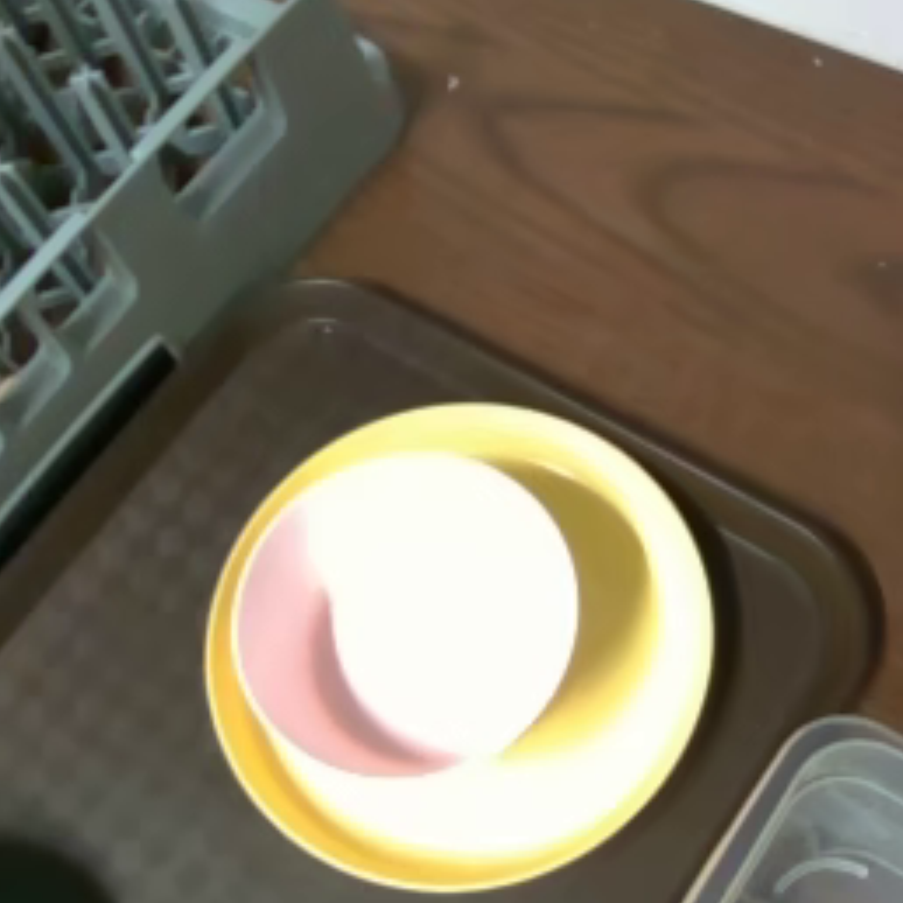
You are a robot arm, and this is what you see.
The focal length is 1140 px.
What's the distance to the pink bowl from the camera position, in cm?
43.4 centimeters
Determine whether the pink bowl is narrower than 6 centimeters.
no
